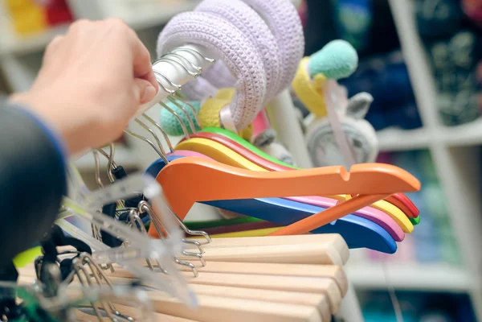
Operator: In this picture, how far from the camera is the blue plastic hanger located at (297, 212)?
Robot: 58.1 cm
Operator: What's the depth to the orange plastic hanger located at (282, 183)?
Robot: 54.5 cm
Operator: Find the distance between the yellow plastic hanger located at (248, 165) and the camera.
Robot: 61.2 cm
